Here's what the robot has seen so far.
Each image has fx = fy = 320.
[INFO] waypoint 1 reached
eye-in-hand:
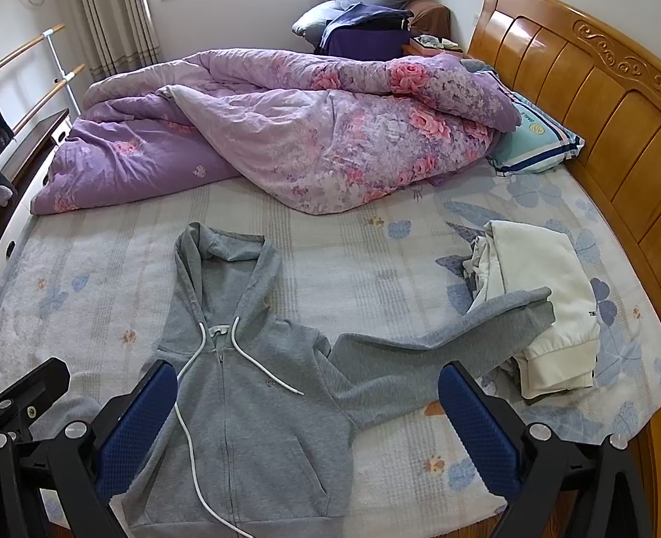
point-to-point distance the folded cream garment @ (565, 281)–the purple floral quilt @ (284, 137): 70 cm.
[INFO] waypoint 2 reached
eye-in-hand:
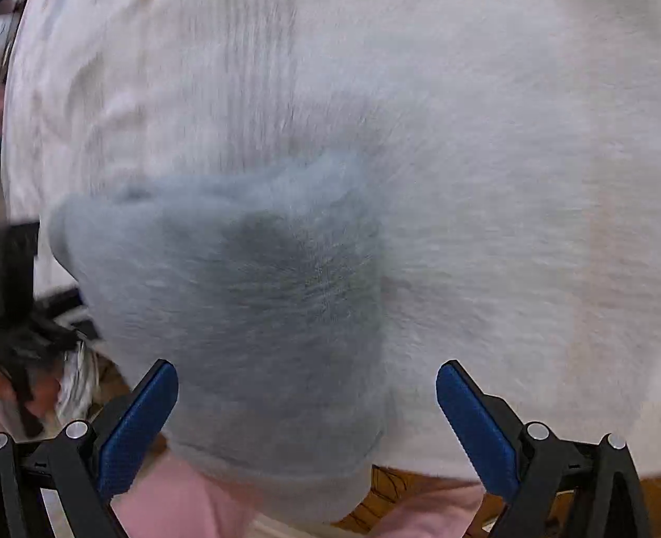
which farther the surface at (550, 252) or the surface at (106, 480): The surface at (550, 252).
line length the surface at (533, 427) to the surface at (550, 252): 9 cm.
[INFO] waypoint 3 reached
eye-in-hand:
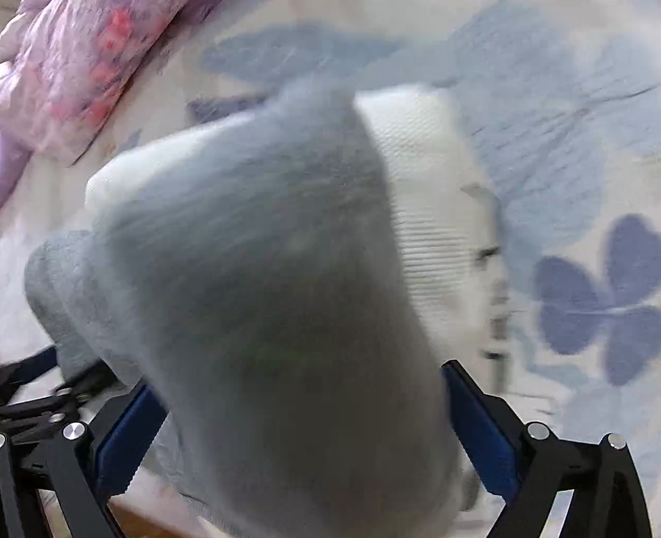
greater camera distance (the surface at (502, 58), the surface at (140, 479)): The surface at (140, 479).
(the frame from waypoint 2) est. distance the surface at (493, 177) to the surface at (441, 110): 4 cm.
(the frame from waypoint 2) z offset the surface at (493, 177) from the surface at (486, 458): 5 cm.
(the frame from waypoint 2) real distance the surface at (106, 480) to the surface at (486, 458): 11 cm.
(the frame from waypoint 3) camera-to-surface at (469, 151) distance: 24 cm.
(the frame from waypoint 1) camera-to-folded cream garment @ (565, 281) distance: 49 cm.
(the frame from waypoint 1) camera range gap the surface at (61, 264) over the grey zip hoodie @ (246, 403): 16 cm.
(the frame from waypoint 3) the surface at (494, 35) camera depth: 21 cm.
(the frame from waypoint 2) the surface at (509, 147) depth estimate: 12 cm.
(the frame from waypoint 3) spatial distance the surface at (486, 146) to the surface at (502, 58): 9 cm.
